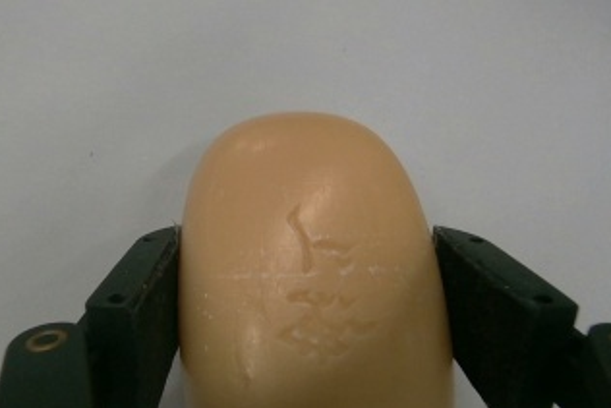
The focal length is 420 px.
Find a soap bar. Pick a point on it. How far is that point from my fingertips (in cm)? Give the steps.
Where the fingertips would meet: pixel (301, 256), depth ≈ 11.2 cm
Soap bar: pixel (316, 341), depth ≈ 7.4 cm
Ahead = object depth − fingertip depth = 7.4 − 11.2 = -3.8 cm
Right of the fingertips ≈ -0.1 cm
Down from the fingertips ≈ 1.3 cm
Total distance = √(ahead² + right² + down²) = √((-3.8)² + (-0.1)² + 1.3²) = 4.0 cm
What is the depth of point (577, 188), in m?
0.130
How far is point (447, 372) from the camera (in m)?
0.081
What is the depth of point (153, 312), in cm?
7.4
